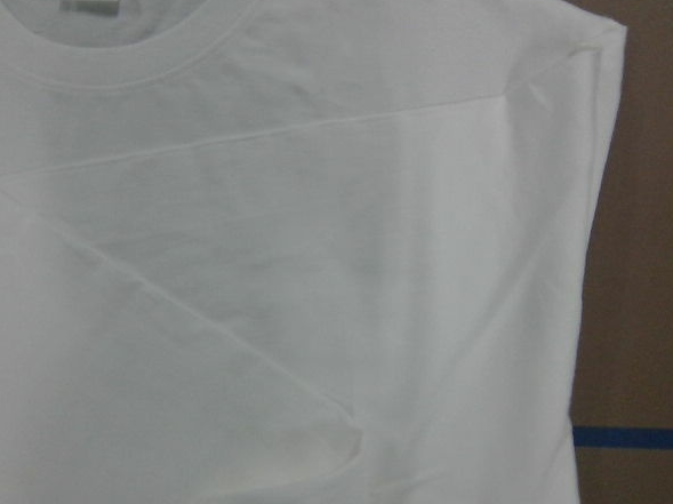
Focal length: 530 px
What depth would a depth sensor at the camera report for the point at (625, 474)? [mm]
Answer:
259
Straight-line distance, the point at (560, 385) to the point at (509, 290)? [mm]
Answer:
48
From the camera, how far is the point at (560, 385)? [mm]
Answer:
241
